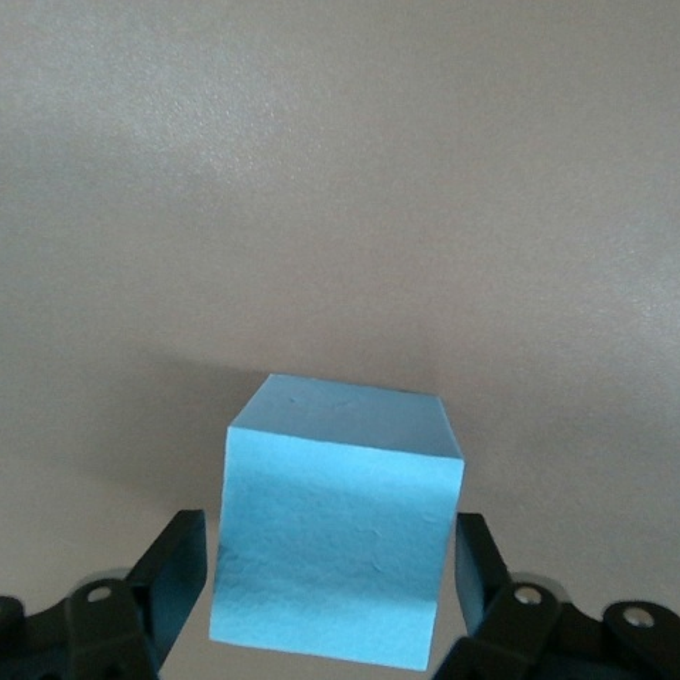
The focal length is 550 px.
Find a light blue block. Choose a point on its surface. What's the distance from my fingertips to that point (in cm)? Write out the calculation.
Where the fingertips would meet: at (329, 553), depth ≈ 16.4 cm
Light blue block: at (345, 473), depth ≈ 13.5 cm
Ahead = object depth − fingertip depth = 13.5 − 16.4 = -2.9 cm
Right of the fingertips ≈ 0.6 cm
Down from the fingertips ≈ -3.1 cm
Total distance = √(ahead² + right² + down²) = √((-2.9)² + 0.6² + (-3.1)²) = 4.3 cm
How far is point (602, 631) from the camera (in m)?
0.105
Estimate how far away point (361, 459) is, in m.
0.135
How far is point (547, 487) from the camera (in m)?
0.198
